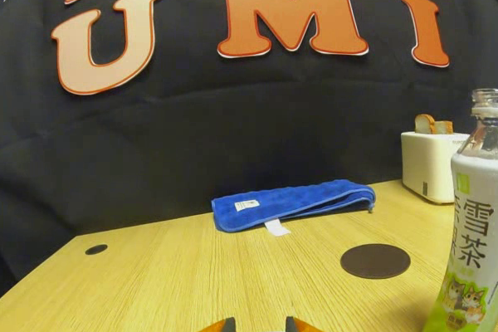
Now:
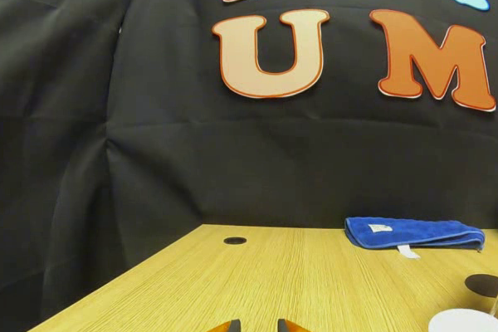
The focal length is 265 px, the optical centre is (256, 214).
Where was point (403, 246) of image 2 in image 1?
[272, 222]
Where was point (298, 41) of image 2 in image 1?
[129, 25]
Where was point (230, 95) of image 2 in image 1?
[69, 96]
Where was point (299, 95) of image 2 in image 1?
[134, 80]
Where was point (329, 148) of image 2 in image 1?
[171, 130]
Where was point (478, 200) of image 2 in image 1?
[366, 152]
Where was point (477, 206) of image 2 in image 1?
[366, 158]
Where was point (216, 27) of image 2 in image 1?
[54, 32]
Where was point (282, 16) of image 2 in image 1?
[116, 3]
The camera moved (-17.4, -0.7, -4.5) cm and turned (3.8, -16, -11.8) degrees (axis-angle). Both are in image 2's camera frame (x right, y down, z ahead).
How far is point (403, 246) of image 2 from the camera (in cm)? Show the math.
Same point in image 1: (272, 222)
Lens distortion: too large to triangulate
Depth by eye ≈ 54.7 cm
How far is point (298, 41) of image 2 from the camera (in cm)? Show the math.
Same point in image 1: (129, 25)
Lens distortion: too large to triangulate
Depth by eye ≈ 54.7 cm
